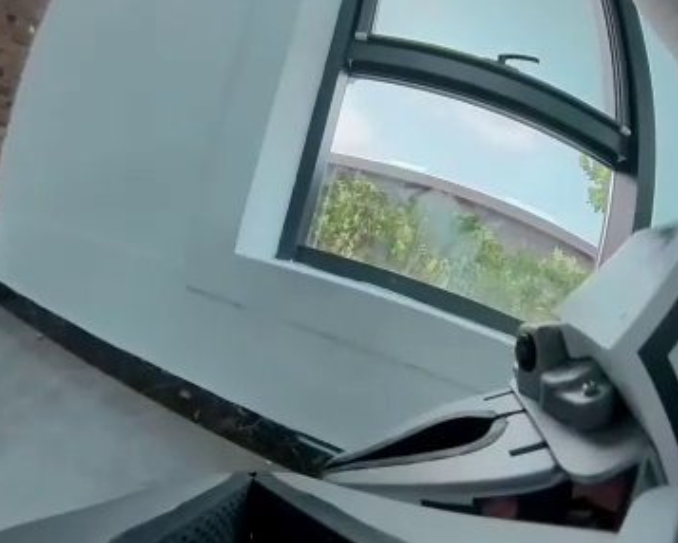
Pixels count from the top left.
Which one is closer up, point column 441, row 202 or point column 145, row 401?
Point column 145, row 401, it seems.
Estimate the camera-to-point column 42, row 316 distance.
Estimated at 51.9 cm.
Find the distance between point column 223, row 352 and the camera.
Its depth is about 46.9 cm.
